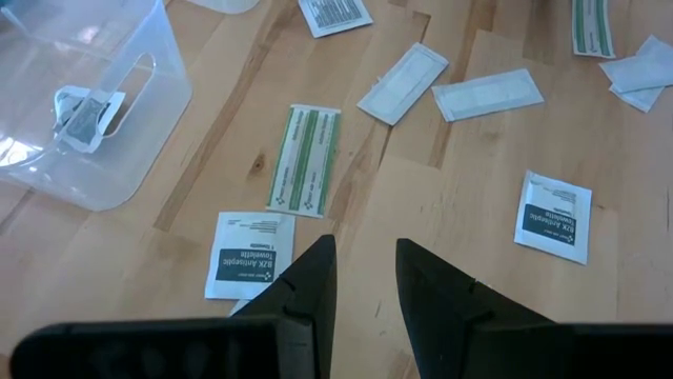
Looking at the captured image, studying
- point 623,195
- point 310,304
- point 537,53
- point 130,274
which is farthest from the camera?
point 537,53

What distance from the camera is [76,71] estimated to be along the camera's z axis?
27.4 centimetres

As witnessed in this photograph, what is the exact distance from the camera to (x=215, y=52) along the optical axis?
0.944 ft

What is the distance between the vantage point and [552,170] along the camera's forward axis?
0.255 metres

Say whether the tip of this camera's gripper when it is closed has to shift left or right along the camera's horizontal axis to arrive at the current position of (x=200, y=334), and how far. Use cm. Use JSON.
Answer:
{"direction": "left", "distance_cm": 2.5}

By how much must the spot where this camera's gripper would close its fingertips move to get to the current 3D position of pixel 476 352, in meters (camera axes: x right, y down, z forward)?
(0.013, 0.008, -0.052)

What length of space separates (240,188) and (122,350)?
0.690ft

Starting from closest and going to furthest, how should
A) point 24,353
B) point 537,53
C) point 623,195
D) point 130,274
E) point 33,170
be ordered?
1. point 24,353
2. point 33,170
3. point 130,274
4. point 623,195
5. point 537,53

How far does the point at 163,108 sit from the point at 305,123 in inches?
3.96

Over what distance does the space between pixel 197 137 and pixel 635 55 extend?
0.387 metres

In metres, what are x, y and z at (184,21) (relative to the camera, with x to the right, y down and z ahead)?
(-0.138, -0.152, 0.300)

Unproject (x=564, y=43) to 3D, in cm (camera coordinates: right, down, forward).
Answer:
(20.5, -13.5, 30.7)

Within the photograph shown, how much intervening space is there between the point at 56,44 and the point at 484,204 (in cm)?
36.9

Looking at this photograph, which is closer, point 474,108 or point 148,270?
point 148,270

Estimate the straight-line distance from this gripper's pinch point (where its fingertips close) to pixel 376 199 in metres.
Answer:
0.133

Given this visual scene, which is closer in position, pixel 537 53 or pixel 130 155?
pixel 130 155

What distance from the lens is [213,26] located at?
299 mm

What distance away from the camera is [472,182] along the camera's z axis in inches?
9.78

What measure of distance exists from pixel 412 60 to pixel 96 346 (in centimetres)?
30.0

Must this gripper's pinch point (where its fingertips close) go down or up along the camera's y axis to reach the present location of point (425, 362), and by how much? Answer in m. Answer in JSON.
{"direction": "down", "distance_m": 0.022}

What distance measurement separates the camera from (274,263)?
21.9 cm

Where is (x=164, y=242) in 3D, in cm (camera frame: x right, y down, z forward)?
(-11.5, 3.3, 22.4)

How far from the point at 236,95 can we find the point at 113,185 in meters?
0.111

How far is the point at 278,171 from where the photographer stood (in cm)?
24.7

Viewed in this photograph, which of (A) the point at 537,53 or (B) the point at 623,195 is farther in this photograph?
(A) the point at 537,53

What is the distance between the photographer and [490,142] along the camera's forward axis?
0.861 feet

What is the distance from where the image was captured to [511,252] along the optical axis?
0.229 meters
